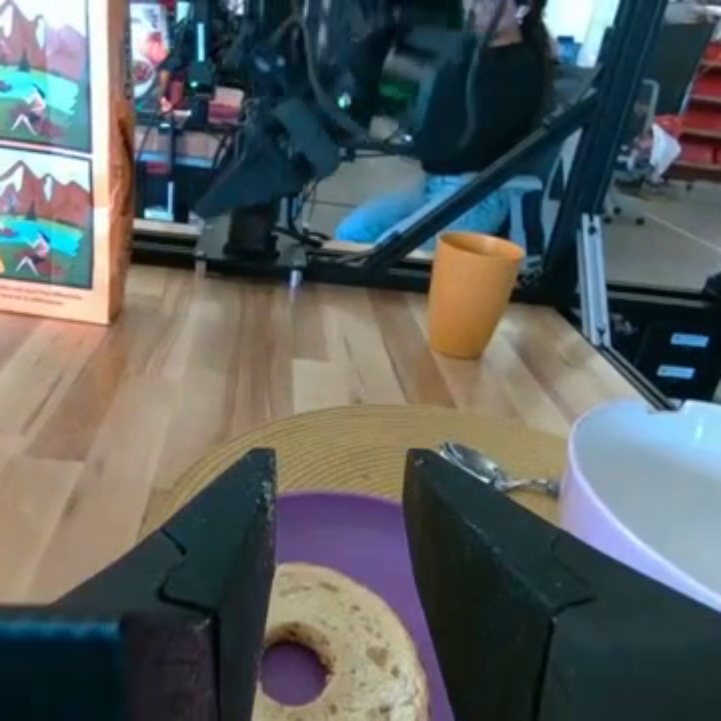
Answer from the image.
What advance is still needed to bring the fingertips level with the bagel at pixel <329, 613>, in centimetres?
12.9 cm more.
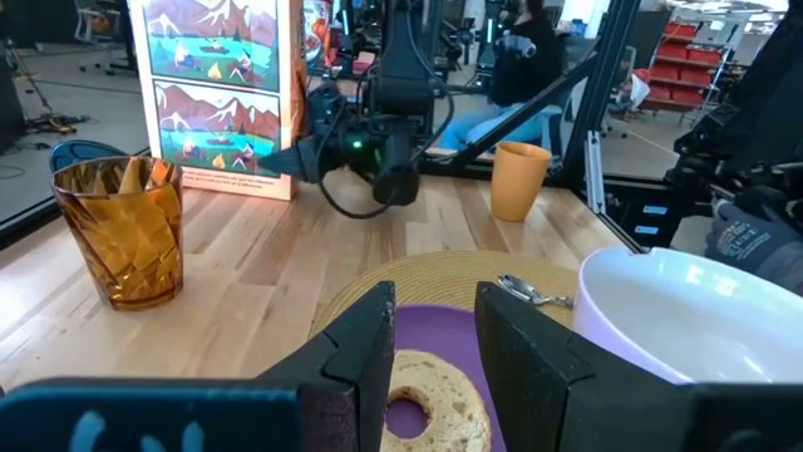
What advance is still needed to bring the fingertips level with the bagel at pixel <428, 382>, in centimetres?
12.9 cm more.
